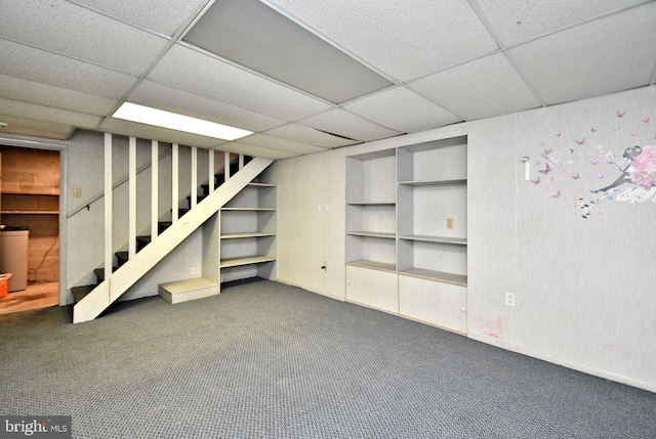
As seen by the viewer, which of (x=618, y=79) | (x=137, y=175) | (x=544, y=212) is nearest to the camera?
(x=618, y=79)

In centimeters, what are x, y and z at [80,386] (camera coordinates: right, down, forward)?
(-182, 123, 217)

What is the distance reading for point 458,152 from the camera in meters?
3.55

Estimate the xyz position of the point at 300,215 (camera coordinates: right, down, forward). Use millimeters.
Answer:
(-466, -70, 5066)

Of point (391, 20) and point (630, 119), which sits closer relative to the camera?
point (391, 20)

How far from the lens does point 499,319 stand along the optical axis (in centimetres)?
291

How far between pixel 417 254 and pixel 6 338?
182 inches

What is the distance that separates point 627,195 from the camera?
90.4 inches

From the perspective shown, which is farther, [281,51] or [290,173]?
[290,173]

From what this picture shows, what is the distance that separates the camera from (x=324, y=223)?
468 cm

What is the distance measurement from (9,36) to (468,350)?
13.2ft

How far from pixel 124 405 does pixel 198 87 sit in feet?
7.58

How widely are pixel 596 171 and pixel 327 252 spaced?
326cm

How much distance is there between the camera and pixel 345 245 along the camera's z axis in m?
4.39

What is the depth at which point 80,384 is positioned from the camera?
2.20 m

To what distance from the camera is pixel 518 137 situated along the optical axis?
9.19 ft

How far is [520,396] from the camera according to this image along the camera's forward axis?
6.91 feet

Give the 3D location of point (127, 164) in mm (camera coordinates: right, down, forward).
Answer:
(-2996, -827, 4414)

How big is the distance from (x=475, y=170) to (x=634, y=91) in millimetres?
1245

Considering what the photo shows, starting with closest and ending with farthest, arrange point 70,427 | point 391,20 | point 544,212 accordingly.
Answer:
point 391,20, point 70,427, point 544,212

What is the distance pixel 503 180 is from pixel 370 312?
87.5 inches

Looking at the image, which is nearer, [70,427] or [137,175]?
[70,427]

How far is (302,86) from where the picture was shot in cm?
227
